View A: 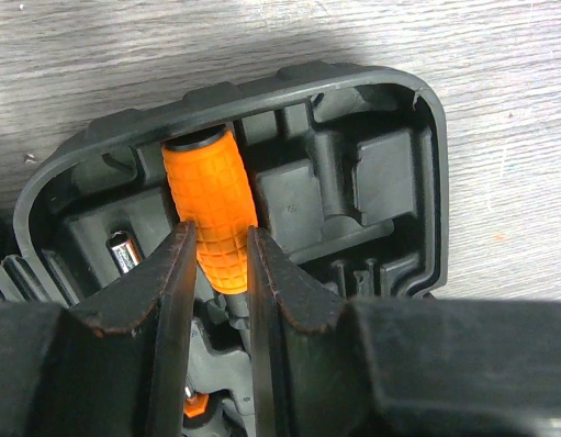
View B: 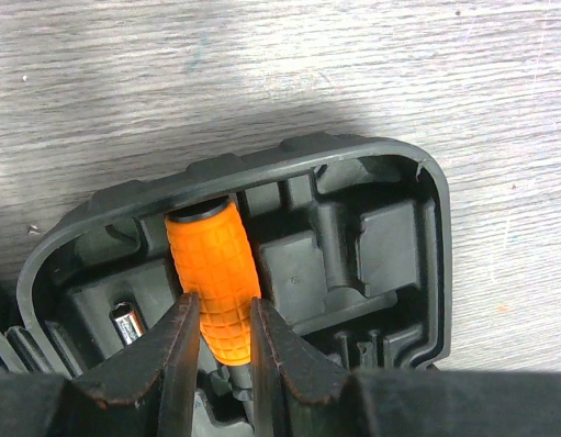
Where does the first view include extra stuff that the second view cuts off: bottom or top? Bottom.
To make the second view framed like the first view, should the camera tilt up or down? Down.
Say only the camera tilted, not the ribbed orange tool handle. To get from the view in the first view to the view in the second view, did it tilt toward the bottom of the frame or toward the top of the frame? Toward the top of the frame.
